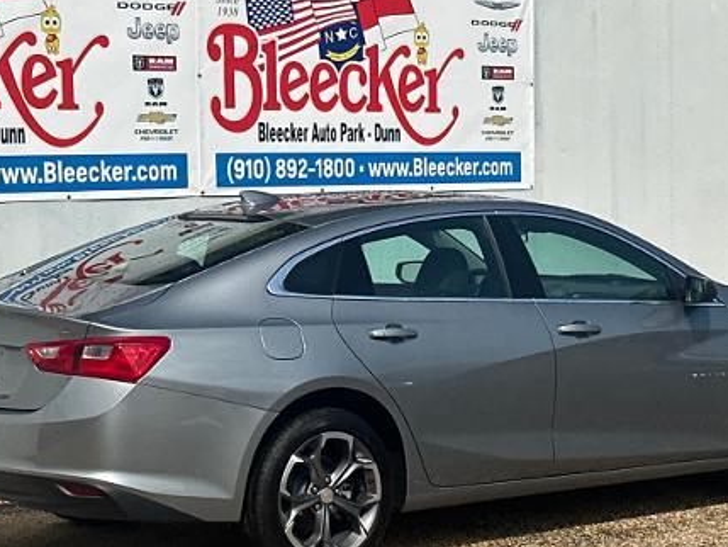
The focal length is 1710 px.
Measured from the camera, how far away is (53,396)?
6.36 meters

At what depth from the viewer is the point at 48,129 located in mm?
8896

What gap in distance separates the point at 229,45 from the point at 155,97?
1.85ft

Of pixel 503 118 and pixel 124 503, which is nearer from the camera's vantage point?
pixel 124 503

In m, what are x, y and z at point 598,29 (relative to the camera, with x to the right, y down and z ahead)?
(1.51, -1.57, 11.06)

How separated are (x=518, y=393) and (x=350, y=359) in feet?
2.90

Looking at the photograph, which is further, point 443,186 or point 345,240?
point 443,186

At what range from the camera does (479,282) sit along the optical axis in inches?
292

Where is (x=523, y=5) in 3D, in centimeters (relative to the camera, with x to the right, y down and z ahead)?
(99, -167, 1069)

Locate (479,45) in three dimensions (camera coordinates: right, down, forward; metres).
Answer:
(0.71, -1.40, 10.54)

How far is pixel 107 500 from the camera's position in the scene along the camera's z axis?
248 inches

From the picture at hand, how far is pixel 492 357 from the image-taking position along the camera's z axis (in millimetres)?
7188

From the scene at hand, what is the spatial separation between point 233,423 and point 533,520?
6.60ft

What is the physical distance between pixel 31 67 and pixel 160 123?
79 cm

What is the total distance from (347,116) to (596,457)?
125 inches

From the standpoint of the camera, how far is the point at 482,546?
7372 mm

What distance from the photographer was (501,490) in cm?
731

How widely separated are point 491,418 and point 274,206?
1365 millimetres

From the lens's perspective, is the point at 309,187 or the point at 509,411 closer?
the point at 509,411

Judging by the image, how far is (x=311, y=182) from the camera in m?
9.84

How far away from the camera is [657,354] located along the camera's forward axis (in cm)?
769
